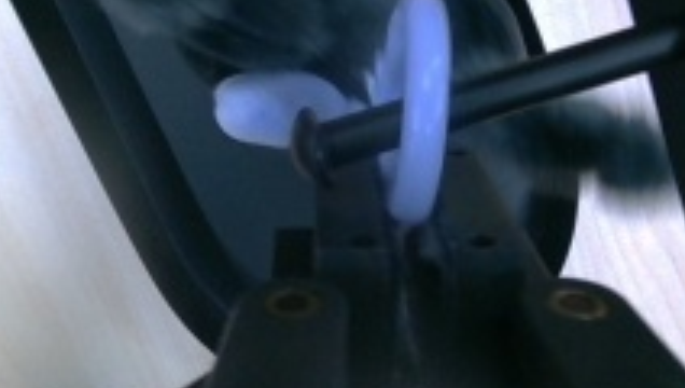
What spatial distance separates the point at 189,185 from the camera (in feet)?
0.890

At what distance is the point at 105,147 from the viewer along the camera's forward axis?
0.268 meters

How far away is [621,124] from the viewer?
0.853 ft

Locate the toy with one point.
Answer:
[292, 1]

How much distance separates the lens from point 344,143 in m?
0.101

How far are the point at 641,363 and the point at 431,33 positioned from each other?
0.162 ft

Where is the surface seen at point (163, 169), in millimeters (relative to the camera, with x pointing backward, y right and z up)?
(-270, -69, 10)

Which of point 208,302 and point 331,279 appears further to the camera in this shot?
point 208,302

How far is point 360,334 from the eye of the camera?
0.259 feet

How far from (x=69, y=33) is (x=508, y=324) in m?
0.228

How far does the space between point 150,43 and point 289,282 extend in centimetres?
20.3

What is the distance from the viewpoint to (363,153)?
0.335 ft

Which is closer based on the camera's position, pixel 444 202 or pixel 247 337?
pixel 247 337

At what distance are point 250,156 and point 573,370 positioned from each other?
0.214m

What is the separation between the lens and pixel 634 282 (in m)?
0.281

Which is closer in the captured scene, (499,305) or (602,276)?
(499,305)

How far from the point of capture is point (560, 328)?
0.224 ft

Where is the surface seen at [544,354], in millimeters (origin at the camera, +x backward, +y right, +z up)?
(-67, 19, -15)
